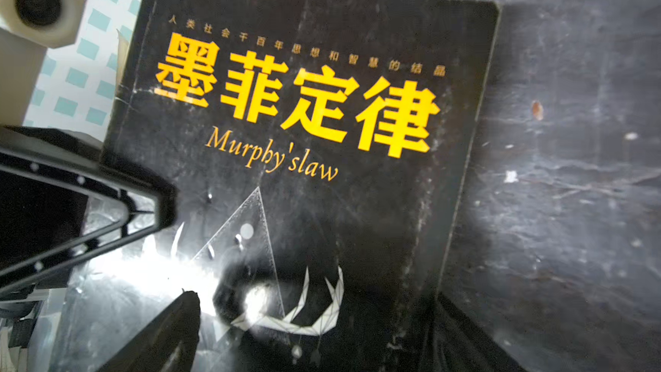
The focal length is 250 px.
### which direction should the robot hand go, and how much, to face the yellow title near <299, 103> straight on
A: left 0.003 metres, down 0.060 metres B: left 0.003 metres, up 0.060 metres
B

### How far forward, along the gripper's axis, is the yellow title near <299, 103> from the tips of the jaws?
A: 0.010 metres B: 0.021 metres C: 0.046 metres
C

